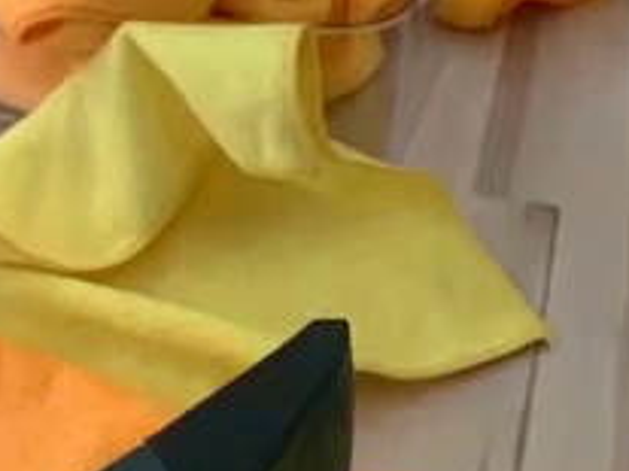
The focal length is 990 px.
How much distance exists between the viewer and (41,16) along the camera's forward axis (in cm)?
43.9

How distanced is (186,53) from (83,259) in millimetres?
97

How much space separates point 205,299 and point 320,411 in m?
0.331

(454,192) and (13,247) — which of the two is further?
(454,192)

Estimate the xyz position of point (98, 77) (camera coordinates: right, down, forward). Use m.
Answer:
(-0.086, -0.064, 0.408)

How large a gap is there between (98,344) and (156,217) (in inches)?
2.35

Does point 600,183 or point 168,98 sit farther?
point 600,183

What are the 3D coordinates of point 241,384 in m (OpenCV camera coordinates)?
(-0.006, 0.013, 0.090)

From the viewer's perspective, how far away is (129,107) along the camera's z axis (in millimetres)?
406

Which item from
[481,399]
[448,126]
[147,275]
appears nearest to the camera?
[481,399]

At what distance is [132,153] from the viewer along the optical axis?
1.358 ft

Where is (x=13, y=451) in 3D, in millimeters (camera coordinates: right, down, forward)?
(-104, 76, 366)

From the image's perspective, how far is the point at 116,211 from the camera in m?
0.421

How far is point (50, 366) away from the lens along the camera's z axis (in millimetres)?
386

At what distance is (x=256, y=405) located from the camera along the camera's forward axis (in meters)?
0.084

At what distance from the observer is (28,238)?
417 mm

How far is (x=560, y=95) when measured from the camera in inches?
19.76

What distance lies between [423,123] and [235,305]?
0.145 m

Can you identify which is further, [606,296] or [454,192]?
[454,192]

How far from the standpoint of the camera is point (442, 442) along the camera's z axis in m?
0.373

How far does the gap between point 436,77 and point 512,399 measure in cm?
19.8

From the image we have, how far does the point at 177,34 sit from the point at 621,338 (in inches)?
8.52

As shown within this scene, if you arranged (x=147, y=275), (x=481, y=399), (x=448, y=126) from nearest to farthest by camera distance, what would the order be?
(x=481, y=399)
(x=147, y=275)
(x=448, y=126)
